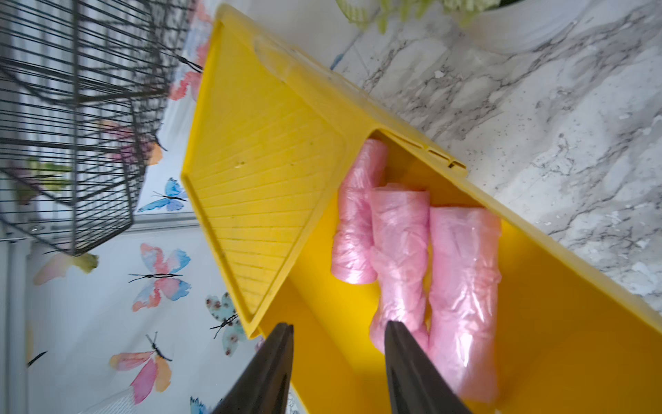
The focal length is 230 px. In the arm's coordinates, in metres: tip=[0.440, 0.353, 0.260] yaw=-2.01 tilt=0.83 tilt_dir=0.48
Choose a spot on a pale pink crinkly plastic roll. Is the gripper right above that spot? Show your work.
Pale pink crinkly plastic roll: pixel (401, 207)
Spot straight below the gripper: (399, 295)
Offset right in the picture ≈ 0.001 m
Offset up in the picture ≈ 0.050 m
Picture right, in the arm's axes = (cos(yaw), sin(yaw)) = (cos(-2.01), sin(-2.01)) = (-0.425, -0.905)
Picture up, in the arm's axes = (-sin(yaw), cos(yaw)) = (0.905, -0.425)
Move = offset right · picture right + offset up · picture up = 0.001 · (-0.425, -0.905) + 0.050 · (0.905, -0.425) = (0.045, -0.022) m
Target = tip + move = (0.440, 0.353) + (0.045, -0.022) = (0.485, 0.331) m
Distance to move = √(0.045² + (-0.022)²) = 0.050 m
Lined up (within 0.02 m)? 0.050 ≥ 0.02, so no
